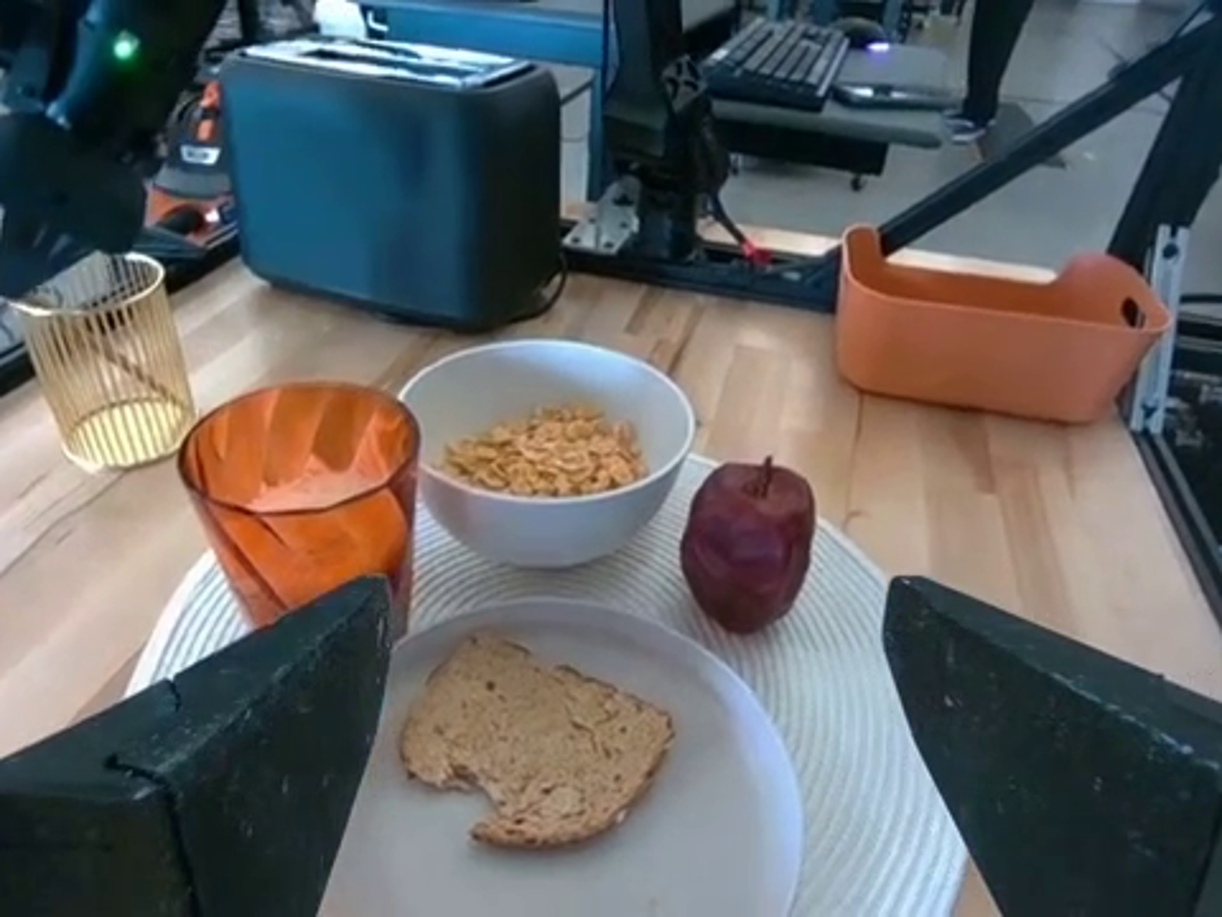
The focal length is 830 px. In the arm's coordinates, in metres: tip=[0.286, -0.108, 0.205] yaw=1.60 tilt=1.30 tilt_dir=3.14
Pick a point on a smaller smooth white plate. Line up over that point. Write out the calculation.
Smaller smooth white plate: pixel (698, 857)
Going straight down, the gripper lands: below the image
Gap right in the image ≈ 0.056 m
Gap up in the image ≈ 0.082 m
Image right, in the arm's axes = (cos(yaw), sin(yaw)) = (cos(1.60), sin(1.60)) = (-0.029, 1.000)
Image up, in the arm's axes = (-sin(yaw), cos(yaw)) = (-1.000, -0.029)
Move = gap right × image right + gap up × image up = 0.056 × (-0.029, 1.000) + 0.082 × (-1.000, -0.029) = (-0.084, 0.054) m
New position = tip + move = (0.286, -0.108) + (-0.084, 0.054) = (0.202, -0.054) m
Distance to move = √((-0.084)² + 0.054²) = 0.100 m
Lined up before the move (within 0.02 m)? 0.100 ≥ 0.02, so no
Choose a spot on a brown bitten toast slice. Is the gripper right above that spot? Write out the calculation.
Brown bitten toast slice: pixel (523, 729)
Going straight down, the gripper lands: below the image
Gap right in the image ≈ -0.009 m
Gap up in the image ≈ 0.128 m
Image right, in the arm's axes = (cos(yaw), sin(yaw)) = (cos(1.60), sin(1.60)) = (-0.029, 1.000)
Image up, in the arm's axes = (-sin(yaw), cos(yaw)) = (-1.000, -0.029)
Move = gap right × image right + gap up × image up = -0.009 × (-0.029, 1.000) + 0.128 × (-1.000, -0.029) = (-0.128, -0.013) m
New position = tip + move = (0.286, -0.108) + (-0.128, -0.013) = (0.158, -0.121) m
Distance to move = √((-0.128)² + (-0.013)²) = 0.129 m
Lined up (within 0.02 m)? 0.129 ≥ 0.02, so no
